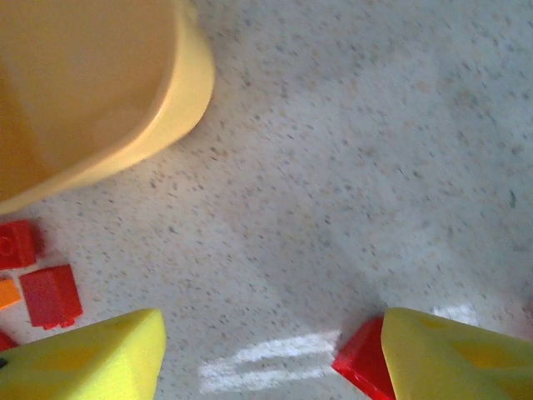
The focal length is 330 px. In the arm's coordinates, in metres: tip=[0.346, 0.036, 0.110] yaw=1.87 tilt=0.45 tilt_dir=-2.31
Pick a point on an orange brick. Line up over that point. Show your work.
Orange brick: at (10, 296)
Where the gripper would land: (312, 249)
Error right in the image ≈ -0.224 m
Error up in the image ≈ -0.044 m
Image right, in the arm's axes = (cos(yaw), sin(yaw)) = (cos(1.87), sin(1.87)) = (-0.295, 0.956)
Image up, in the arm's axes = (-sin(yaw), cos(yaw)) = (-0.956, -0.295)
Move = error right * image right + error up * image up = -0.224 * (-0.295, 0.956) + (-0.044) * (-0.956, -0.295) = (0.108, -0.201) m
Goal = tip + move = (0.346, 0.036) + (0.108, -0.201) = (0.454, -0.165) m
Length of the move = sqrt(0.108^2 + (-0.201)^2) = 0.228 m
Lined up before moving (within 0.02 m)? 0.228 >= 0.02, so no
